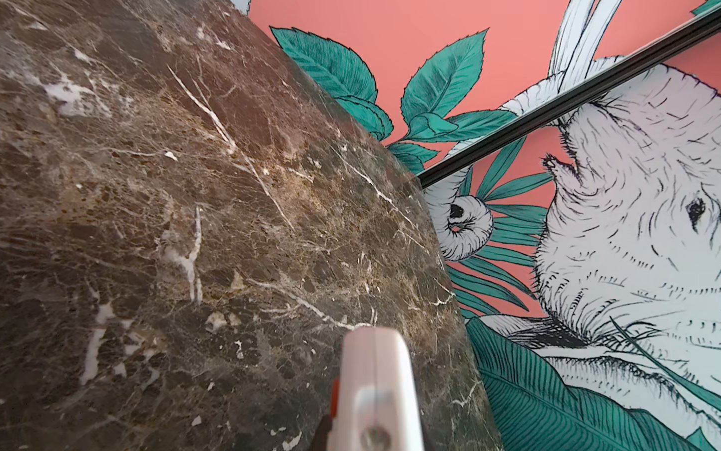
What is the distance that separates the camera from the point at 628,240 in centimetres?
66.3

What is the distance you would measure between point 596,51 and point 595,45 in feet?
0.065

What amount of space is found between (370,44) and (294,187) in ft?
1.063

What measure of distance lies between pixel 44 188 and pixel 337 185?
1.051 feet

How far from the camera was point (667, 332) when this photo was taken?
23.47 inches

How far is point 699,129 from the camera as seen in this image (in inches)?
25.41

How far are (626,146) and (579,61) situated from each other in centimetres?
19.7

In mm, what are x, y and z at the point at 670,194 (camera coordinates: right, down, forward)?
(607, -56, 644)

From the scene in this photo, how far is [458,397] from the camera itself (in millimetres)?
542

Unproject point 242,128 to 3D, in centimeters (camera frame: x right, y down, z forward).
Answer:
(-11.8, -9.1, 34.6)

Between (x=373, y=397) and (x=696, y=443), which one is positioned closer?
(x=373, y=397)

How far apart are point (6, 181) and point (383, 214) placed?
45.5 centimetres

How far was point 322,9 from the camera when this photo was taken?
20.01 inches

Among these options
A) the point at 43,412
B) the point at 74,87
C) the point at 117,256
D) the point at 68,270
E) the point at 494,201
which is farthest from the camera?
the point at 494,201

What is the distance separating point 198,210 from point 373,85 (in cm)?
47.3

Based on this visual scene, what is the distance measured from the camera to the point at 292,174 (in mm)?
390

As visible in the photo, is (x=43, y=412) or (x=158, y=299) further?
(x=158, y=299)

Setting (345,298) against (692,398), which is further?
(692,398)

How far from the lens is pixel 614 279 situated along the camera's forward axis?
660 mm

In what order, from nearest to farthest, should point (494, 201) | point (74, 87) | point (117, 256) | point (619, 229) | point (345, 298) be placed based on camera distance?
point (117, 256)
point (74, 87)
point (345, 298)
point (619, 229)
point (494, 201)

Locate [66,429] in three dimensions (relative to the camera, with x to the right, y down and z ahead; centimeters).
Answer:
(-13.3, 8.7, 15.3)

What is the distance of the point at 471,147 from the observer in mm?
876

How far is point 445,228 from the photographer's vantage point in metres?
0.890
